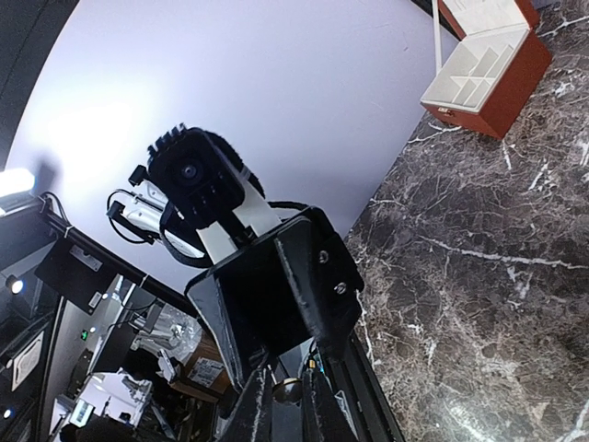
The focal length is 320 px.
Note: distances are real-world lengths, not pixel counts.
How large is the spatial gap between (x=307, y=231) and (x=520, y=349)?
0.751 feet

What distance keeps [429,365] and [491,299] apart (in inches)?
3.89

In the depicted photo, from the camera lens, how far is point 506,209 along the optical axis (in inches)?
12.21

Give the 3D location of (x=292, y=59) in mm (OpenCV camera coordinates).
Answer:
(15, -378, 671)

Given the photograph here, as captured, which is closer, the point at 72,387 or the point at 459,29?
the point at 459,29

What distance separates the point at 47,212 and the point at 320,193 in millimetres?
752

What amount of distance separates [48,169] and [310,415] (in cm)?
91.8

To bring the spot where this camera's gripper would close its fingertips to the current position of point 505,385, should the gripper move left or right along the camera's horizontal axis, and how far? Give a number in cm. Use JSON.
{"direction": "right", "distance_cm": 19.0}

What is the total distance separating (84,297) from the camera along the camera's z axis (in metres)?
0.80

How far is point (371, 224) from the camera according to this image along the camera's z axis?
636 millimetres

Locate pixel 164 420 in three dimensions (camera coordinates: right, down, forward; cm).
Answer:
(-133.7, 218.3, 282.2)

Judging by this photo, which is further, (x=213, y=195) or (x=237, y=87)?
(x=237, y=87)

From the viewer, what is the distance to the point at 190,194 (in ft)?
0.51

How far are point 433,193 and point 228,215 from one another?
0.41m

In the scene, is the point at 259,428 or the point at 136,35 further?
the point at 136,35

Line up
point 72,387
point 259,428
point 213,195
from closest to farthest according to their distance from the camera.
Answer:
point 259,428
point 213,195
point 72,387

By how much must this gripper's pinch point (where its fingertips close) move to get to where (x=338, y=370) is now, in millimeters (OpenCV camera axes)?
(81, 179, 356)

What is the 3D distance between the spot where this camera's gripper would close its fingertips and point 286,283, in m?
0.09

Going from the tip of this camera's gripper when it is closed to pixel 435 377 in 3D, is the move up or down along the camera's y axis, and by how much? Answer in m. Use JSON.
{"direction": "down", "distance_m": 0.113}

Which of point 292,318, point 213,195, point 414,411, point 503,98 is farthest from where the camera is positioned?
point 503,98

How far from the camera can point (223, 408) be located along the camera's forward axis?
2.421ft

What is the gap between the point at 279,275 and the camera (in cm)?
18.0

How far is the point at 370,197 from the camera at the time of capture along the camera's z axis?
2.476 feet

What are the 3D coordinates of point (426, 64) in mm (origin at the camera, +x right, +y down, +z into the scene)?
(361, -402, 688)

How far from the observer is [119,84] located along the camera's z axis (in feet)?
2.15

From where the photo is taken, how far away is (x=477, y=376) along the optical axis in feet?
0.77

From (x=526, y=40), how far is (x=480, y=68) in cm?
14.3
